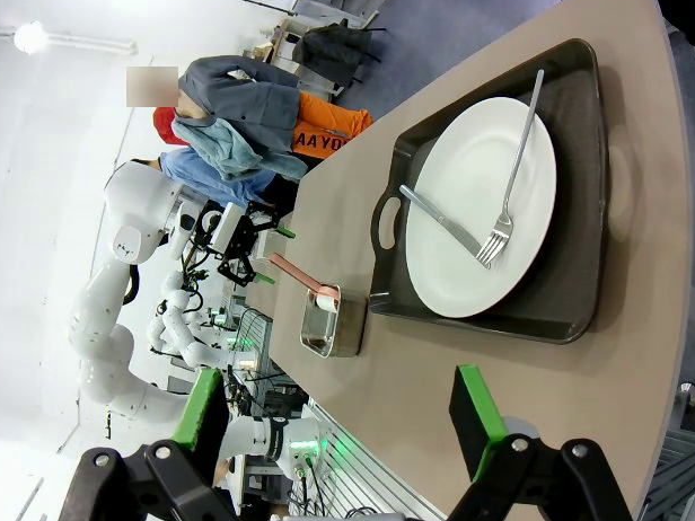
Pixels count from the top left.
- Estimate depth: the spot at pixel (640, 276).
a. 0.13 m
b. 0.26 m
- b
- Quick sanity check: the spot at pixel (489, 177) more than 1 m out from the camera?
a. Yes
b. No
- b
- What depth does the camera see the spot at pixel (104, 137) at?
a. 3.96 m
b. 1.85 m
c. 8.46 m
d. 0.87 m
- a
- Is the spot at pixel (350, 253) more distant from the camera than 1 m?
a. No
b. Yes
- a
- What's the distance from my viewpoint to the spot at pixel (33, 45)?
a. 3.20 m
b. 5.93 m
c. 11.00 m
- a
- Measure how far the spot at pixel (173, 16) and the spot at pixel (33, 45) are from each other.
a. 0.39 m
b. 0.83 m
c. 1.77 m
d. 3.80 m
- c
